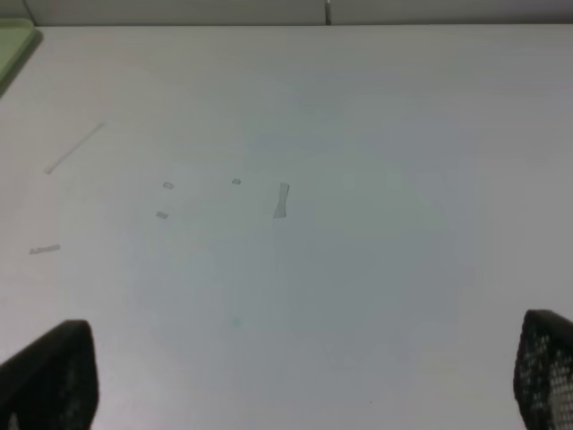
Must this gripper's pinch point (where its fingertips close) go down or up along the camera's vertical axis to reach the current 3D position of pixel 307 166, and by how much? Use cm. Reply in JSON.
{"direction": "up", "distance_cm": 7.6}

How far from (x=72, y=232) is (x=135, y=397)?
160 mm

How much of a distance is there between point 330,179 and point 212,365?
0.599ft

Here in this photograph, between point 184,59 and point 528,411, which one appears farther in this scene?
point 184,59

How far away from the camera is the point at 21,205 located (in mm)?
470

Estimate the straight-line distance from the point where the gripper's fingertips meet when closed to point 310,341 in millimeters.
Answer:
246

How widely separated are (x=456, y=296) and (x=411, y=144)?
154 millimetres

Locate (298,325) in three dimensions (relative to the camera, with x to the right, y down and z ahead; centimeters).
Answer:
(0.9, 7.3, 36.8)

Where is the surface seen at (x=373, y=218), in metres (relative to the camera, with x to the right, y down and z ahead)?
(0.070, 0.000, 0.422)

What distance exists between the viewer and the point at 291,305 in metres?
0.38

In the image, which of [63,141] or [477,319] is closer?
[477,319]

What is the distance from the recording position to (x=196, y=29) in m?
0.63

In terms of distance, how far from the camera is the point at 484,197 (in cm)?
42.3

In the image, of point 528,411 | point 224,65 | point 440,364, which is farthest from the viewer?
point 224,65

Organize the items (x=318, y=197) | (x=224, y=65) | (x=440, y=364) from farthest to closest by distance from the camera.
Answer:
(x=224, y=65)
(x=318, y=197)
(x=440, y=364)

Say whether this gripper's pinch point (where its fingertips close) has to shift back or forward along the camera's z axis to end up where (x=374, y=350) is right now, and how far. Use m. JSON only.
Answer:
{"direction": "forward", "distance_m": 0.232}

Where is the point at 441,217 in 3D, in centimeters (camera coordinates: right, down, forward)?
(12.1, -0.1, 41.6)

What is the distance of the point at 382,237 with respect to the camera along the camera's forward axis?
1.340ft

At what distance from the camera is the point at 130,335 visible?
1.243 feet

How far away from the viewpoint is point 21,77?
0.60 meters

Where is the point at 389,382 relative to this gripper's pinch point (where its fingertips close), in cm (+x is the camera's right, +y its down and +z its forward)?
(6.0, 7.2, 21.8)

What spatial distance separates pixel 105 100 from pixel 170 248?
21.9cm

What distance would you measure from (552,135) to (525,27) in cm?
16.3

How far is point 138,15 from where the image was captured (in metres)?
0.63

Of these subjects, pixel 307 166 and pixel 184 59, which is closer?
pixel 307 166

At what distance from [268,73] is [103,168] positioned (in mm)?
194

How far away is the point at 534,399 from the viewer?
0.370ft
